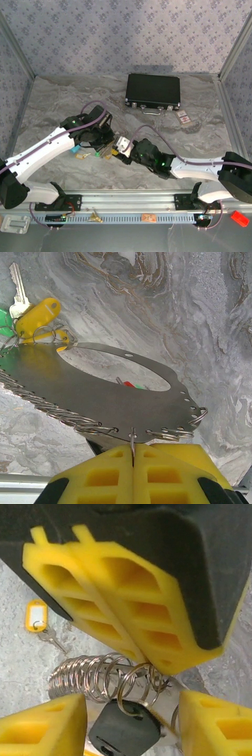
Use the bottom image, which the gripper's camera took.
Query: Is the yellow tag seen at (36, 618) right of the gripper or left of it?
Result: Left.
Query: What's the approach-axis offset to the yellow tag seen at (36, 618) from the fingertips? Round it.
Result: 19 cm.
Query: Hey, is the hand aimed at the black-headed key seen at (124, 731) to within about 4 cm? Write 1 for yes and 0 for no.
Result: 1
